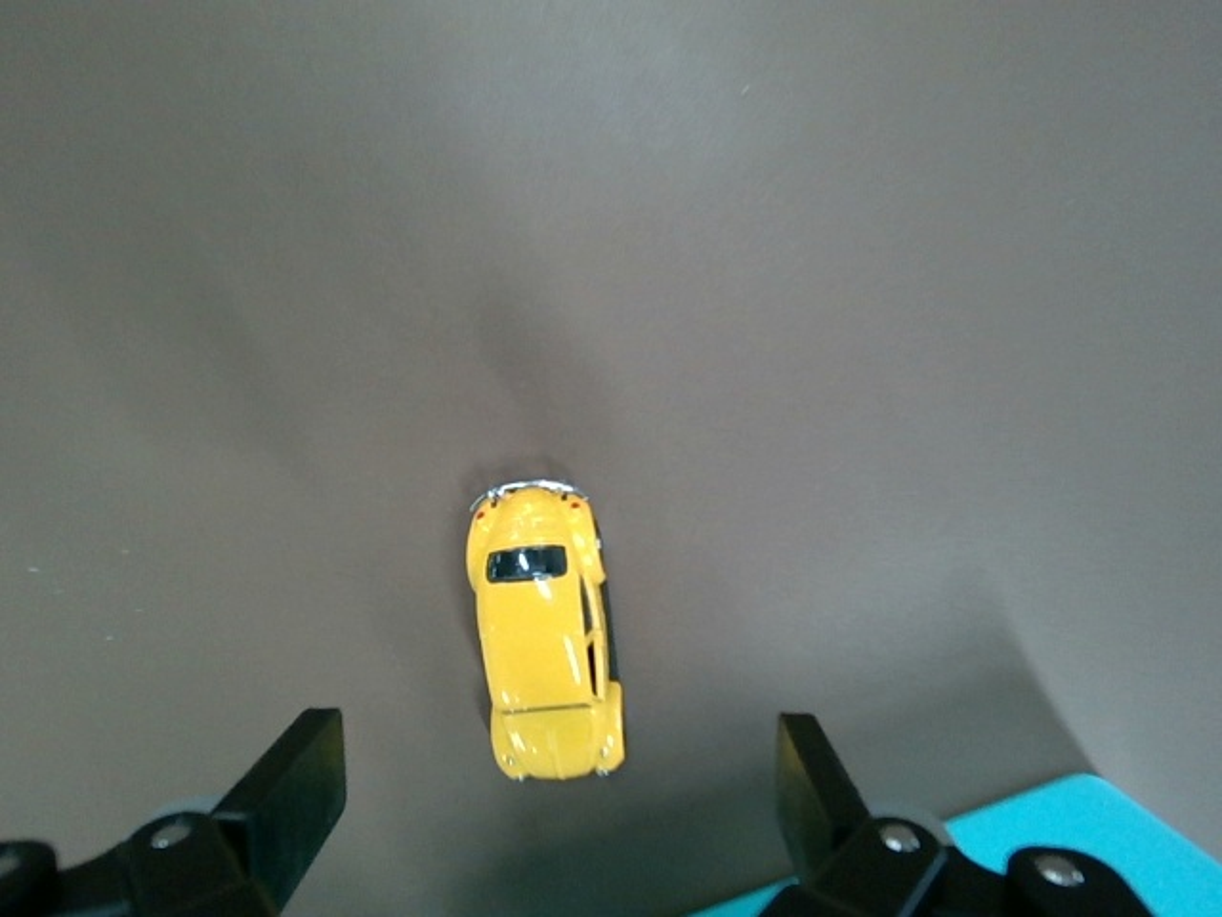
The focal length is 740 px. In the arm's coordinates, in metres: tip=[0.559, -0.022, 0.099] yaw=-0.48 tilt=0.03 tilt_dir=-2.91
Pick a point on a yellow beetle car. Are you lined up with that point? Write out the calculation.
Yellow beetle car: at (537, 574)
Where the gripper would land: (585, 613)
Gap right in the image ≈ -0.015 m
Gap up in the image ≈ 0.013 m
Image right, in the arm's axes = (cos(yaw), sin(yaw)) = (cos(-0.48), sin(-0.48)) = (0.887, -0.462)
Image up, in the arm's axes = (-sin(yaw), cos(yaw)) = (0.462, 0.887)
Move = gap right × image right + gap up × image up = -0.015 × (0.887, -0.462) + 0.013 × (0.462, 0.887) = (-0.007, 0.018) m
New position = tip + move = (0.559, -0.022) + (-0.007, 0.018) = (0.552, -0.004) m
Distance to move = √((-0.007)² + 0.018²) = 0.019 m
Lined up (within 0.02 m)? 0.019 < 0.02, so yes
